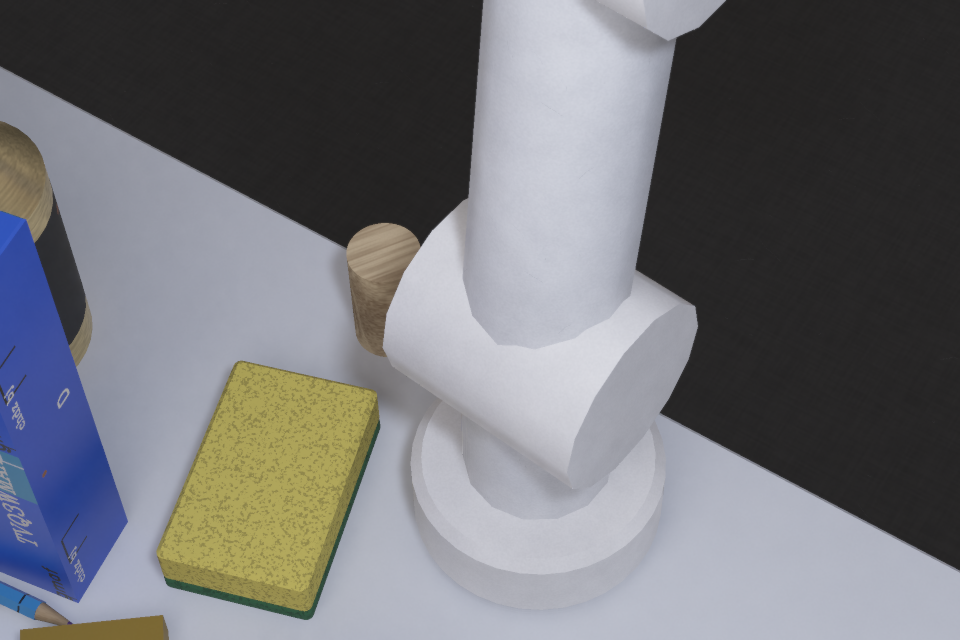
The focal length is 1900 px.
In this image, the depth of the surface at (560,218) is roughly 21.3 inches.
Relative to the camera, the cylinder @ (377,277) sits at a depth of 28.0 inches.
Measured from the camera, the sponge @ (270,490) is 27.1 inches away.
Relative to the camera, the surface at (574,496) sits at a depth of 26.0 inches.
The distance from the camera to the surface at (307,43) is 75.7 inches.
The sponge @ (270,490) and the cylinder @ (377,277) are 3.5 inches apart.
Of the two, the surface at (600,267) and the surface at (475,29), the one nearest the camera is the surface at (600,267).
